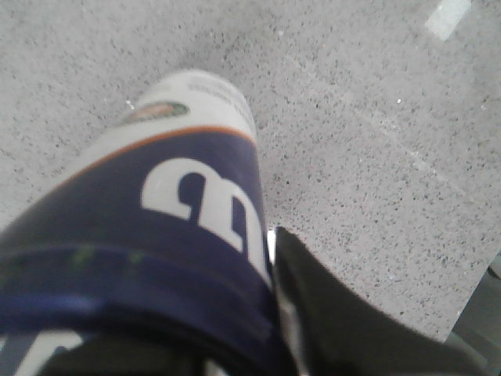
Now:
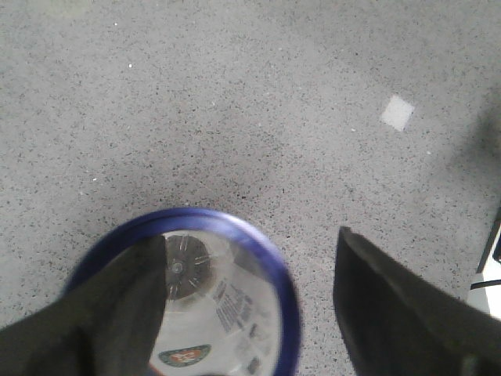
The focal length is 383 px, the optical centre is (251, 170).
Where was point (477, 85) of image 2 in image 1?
out of view
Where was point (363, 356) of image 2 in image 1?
on the gripper
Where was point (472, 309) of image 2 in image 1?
on the gripper
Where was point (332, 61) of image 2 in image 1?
out of view
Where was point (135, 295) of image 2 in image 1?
on the gripper
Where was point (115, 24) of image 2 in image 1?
out of view
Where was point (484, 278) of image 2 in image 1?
out of view
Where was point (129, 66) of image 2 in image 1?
out of view
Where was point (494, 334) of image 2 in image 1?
on the gripper
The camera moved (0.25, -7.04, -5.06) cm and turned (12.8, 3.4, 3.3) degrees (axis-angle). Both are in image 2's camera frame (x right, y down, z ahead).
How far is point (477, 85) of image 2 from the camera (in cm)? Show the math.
Same point in image 1: out of view, so can't triangulate
Depth by eye ≈ 46.0 cm
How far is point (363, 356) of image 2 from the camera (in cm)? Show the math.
Same point in image 1: it moves with the camera, so can't triangulate
Depth by eye ≈ 9.5 cm
